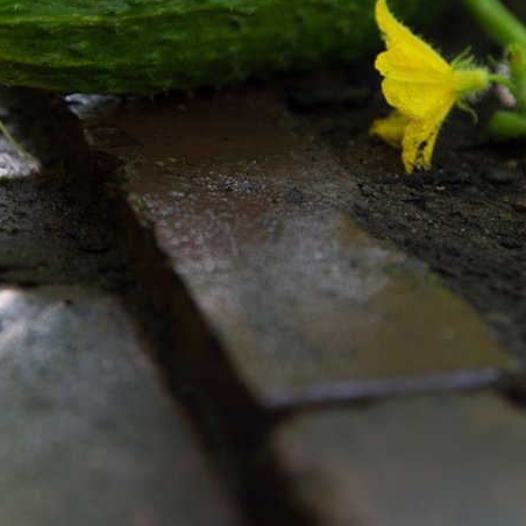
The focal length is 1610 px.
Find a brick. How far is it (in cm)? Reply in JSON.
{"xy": [284, 253], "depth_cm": 27.9}
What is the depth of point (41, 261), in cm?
29.4
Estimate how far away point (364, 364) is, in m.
0.254
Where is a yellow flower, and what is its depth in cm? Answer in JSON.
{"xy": [418, 89], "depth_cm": 31.1}
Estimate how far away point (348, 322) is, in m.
0.262
